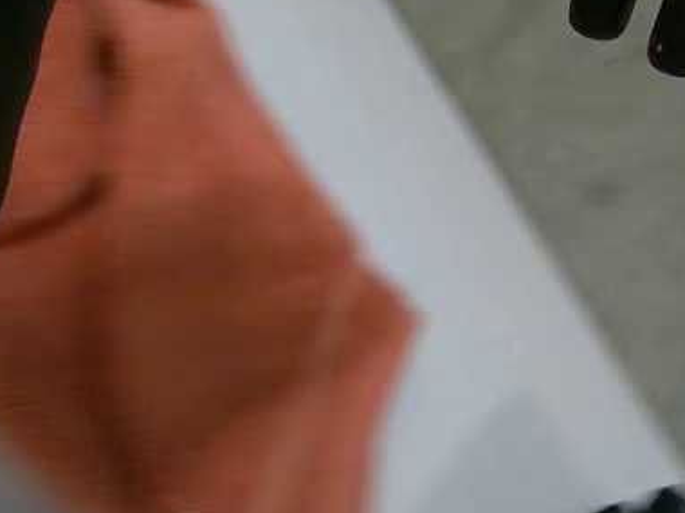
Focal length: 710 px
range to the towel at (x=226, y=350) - 302 mm
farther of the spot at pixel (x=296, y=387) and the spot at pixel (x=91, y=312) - the spot at pixel (x=296, y=387)
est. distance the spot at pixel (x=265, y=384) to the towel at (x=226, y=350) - 22 mm
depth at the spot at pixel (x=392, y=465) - 340 mm
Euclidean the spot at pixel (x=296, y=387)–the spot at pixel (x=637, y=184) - 395 mm
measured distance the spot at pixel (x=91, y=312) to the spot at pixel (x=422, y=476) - 179 mm
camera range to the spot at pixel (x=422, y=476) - 351 mm
